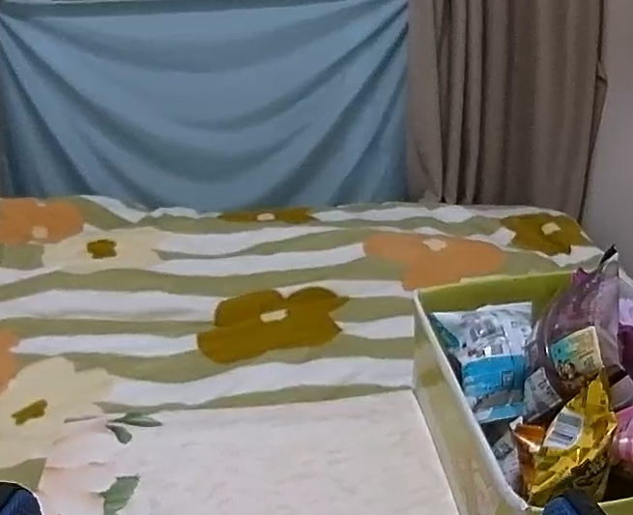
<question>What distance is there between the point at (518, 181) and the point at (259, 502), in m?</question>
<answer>1.50 metres</answer>
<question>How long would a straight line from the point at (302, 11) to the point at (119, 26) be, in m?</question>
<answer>0.52 metres</answer>
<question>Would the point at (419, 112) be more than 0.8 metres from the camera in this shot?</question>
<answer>yes</answer>
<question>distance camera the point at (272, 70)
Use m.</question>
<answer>1.67 metres</answer>
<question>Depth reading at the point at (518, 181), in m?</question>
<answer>1.77 metres</answer>
